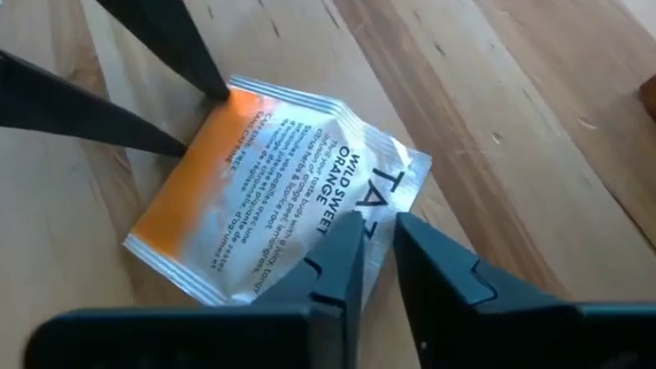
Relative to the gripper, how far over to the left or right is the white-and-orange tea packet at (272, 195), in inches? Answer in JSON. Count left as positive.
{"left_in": 1.3}
